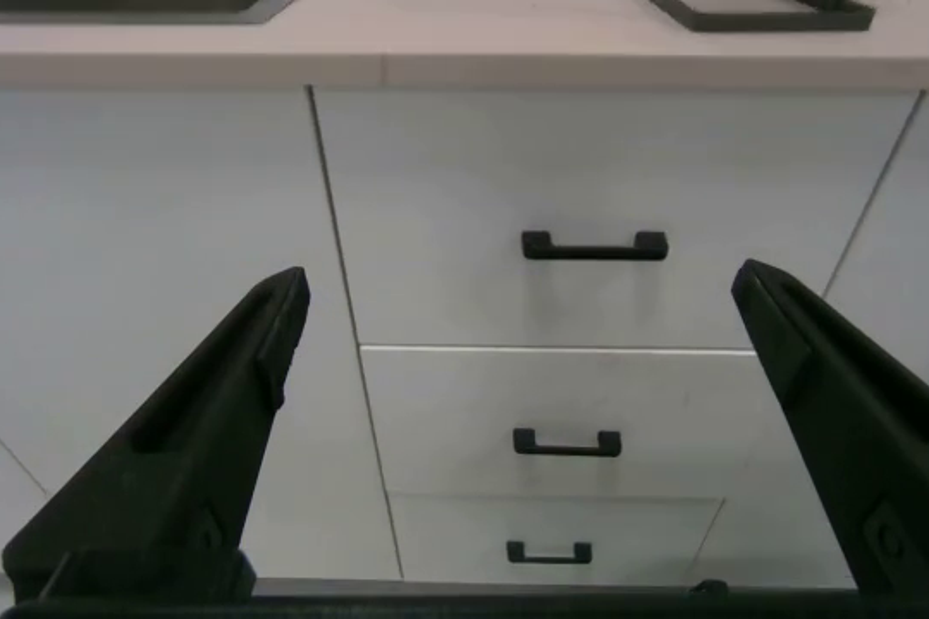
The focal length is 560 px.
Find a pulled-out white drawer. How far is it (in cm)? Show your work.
Pixel: (683, 403)
Opposite edges: (373, 421), (763, 425)
Size in pixels = √((763 - 373)² + (425 - 421)²) = 390 px
True size ≈ 35.5 cm
Distance from the camera = focal length × true size / size in pixels = 560 × 35.5 / 390 = 51.0 cm
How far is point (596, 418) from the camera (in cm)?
50.5
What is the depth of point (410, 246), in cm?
38.5
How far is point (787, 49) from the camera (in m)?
0.305
